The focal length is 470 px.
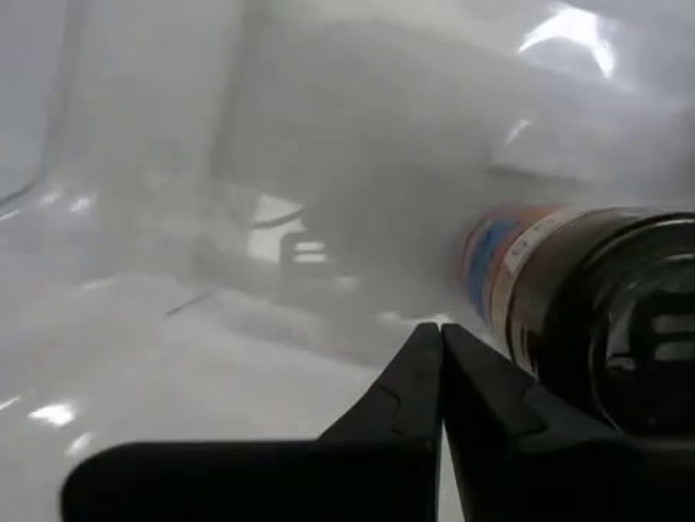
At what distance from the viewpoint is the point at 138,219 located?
0.190 metres

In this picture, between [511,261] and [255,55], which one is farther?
[255,55]

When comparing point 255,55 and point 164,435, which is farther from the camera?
point 164,435

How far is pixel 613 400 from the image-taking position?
0.274 ft

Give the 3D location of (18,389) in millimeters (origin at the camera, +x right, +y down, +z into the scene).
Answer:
(-132, 52, 204)

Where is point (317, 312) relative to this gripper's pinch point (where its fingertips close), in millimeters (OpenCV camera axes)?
(-34, 1, 80)

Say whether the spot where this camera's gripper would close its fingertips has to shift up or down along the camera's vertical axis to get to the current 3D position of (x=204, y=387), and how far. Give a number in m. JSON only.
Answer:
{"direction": "down", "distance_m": 0.032}

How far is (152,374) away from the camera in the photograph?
19.7 cm

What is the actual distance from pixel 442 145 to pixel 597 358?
10.9cm

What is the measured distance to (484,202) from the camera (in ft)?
0.573

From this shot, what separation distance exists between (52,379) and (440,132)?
0.182 meters

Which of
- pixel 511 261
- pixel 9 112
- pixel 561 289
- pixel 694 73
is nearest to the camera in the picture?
pixel 561 289

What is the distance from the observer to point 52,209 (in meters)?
0.193

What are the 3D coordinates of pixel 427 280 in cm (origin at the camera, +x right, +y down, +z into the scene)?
(3.2, 0.8, 18.1)

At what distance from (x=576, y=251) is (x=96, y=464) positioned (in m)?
0.087

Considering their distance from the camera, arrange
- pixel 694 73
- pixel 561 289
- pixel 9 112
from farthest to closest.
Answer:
1. pixel 9 112
2. pixel 694 73
3. pixel 561 289

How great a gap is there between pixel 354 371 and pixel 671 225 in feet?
0.427

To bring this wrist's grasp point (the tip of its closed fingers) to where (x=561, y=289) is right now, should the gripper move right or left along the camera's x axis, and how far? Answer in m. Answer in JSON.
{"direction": "right", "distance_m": 0.020}

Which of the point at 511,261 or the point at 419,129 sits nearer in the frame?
the point at 511,261

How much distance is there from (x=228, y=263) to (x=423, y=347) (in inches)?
4.60

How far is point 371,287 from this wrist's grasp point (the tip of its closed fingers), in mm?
78

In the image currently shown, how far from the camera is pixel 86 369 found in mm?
200

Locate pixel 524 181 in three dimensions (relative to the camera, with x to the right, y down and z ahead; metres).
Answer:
(0.067, -0.030, 0.172)

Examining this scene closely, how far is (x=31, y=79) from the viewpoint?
0.188m

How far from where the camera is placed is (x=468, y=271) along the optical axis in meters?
0.154

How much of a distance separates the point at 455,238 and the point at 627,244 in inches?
3.70

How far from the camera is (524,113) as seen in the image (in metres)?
0.169
